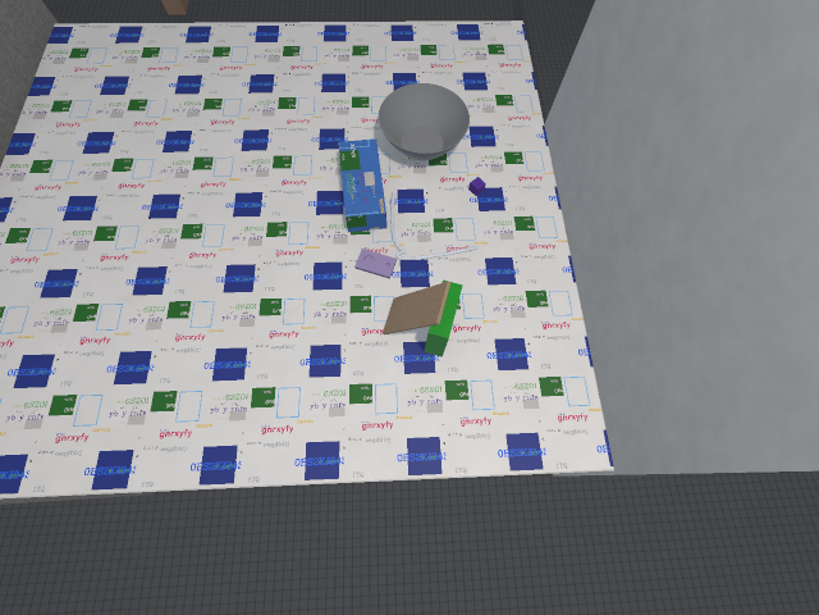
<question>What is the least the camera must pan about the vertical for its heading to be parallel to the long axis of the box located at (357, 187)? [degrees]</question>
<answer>~11°.</answer>
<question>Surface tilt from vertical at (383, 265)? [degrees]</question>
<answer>~89°.</answer>
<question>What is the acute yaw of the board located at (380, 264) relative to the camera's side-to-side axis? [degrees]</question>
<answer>~18°.</answer>
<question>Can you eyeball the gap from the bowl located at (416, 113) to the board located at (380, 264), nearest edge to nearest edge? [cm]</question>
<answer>~19 cm.</answer>
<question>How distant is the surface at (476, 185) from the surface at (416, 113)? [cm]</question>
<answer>~20 cm.</answer>
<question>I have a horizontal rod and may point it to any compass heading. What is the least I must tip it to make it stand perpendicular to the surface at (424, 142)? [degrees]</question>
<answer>~90°.</answer>
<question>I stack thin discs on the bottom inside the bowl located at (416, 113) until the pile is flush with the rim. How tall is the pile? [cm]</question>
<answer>~7 cm.</answer>
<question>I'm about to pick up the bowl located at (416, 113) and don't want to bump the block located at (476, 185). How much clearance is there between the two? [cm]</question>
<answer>~7 cm.</answer>
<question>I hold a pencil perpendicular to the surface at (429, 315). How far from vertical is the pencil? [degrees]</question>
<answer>~55°.</answer>
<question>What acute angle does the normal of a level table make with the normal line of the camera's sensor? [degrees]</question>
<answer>~22°.</answer>
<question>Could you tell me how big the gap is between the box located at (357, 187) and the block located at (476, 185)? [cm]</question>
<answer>~16 cm.</answer>
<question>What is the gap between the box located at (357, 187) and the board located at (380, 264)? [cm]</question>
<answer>~4 cm.</answer>
